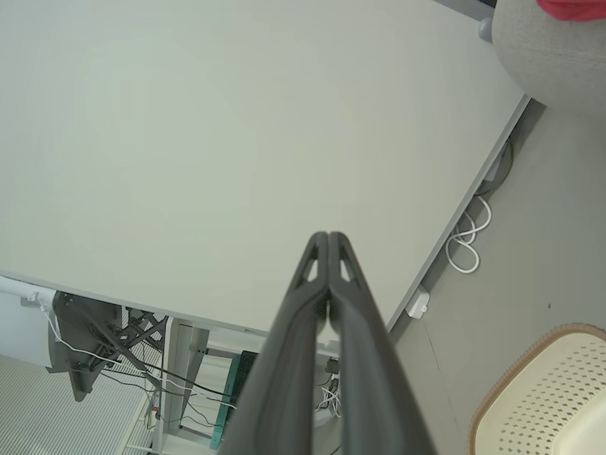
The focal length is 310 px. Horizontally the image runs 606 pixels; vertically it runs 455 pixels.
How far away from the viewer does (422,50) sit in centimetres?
58.8

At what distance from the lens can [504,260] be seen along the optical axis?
25.97 inches

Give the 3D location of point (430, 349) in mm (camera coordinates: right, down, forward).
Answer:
(361, 348, 852)

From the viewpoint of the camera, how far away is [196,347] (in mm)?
1511

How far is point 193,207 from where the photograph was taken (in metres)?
0.79

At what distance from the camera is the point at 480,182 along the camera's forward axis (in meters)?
0.72

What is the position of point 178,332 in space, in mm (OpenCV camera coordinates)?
(-483, 408, 1245)

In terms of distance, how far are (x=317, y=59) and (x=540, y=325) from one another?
26.31 inches

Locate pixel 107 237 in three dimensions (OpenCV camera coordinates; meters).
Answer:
(-0.510, 0.027, 0.844)

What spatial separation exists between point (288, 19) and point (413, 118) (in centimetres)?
31.9

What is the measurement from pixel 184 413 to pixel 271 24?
1732 millimetres

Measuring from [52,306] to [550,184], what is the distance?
4.696ft

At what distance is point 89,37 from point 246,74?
0.987 ft

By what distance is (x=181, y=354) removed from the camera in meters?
1.29

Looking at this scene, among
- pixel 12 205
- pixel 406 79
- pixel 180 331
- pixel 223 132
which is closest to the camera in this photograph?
pixel 406 79

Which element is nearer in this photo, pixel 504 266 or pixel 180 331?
pixel 504 266

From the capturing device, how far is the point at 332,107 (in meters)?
0.65

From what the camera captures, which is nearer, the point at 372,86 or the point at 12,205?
the point at 372,86

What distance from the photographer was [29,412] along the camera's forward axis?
1.74 m

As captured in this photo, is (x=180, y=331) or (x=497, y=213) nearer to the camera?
(x=497, y=213)

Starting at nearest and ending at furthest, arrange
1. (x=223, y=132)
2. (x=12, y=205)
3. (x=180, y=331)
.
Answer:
(x=223, y=132) < (x=12, y=205) < (x=180, y=331)

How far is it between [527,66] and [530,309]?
0.48 meters

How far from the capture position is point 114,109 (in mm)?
673
